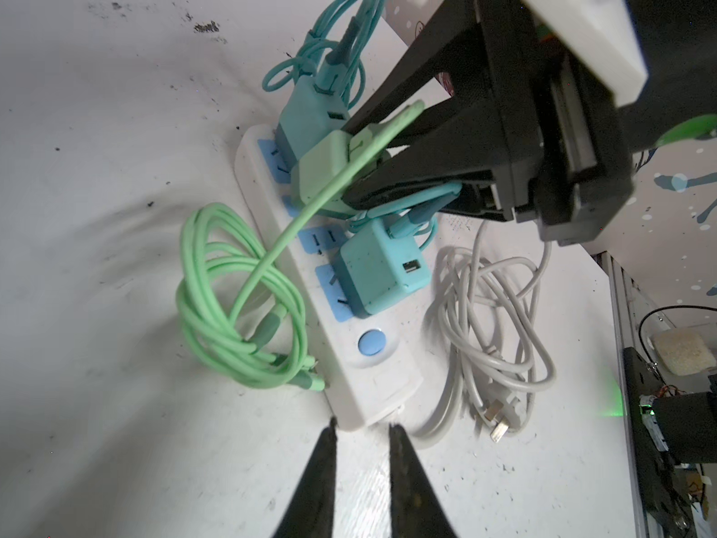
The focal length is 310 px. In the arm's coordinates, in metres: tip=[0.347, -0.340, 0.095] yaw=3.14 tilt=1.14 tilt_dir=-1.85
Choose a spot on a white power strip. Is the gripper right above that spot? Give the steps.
White power strip: pixel (370, 381)
Where the gripper would land: (280, 456)
Gap right in the image ≈ 0.037 m
Gap up in the image ≈ 0.032 m
Image right, in the arm's axes = (cos(yaw), sin(yaw)) = (cos(3.14), sin(3.14)) = (-1.000, 0.002)
Image up, in the arm's axes = (-sin(yaw), cos(yaw)) = (-0.002, -1.000)
Move = gap right · image right + gap up · image up = 0.037 · (-1.000, 0.002) + 0.032 · (-0.002, -1.000) = (-0.037, -0.032) m
Target = tip + move = (0.347, -0.340) + (-0.037, -0.032) = (0.310, -0.372) m
Length of the move = √((-0.037)² + (-0.032)²) = 0.049 m
Lined up (within 0.02 m)? 0.049 ≥ 0.02, so no
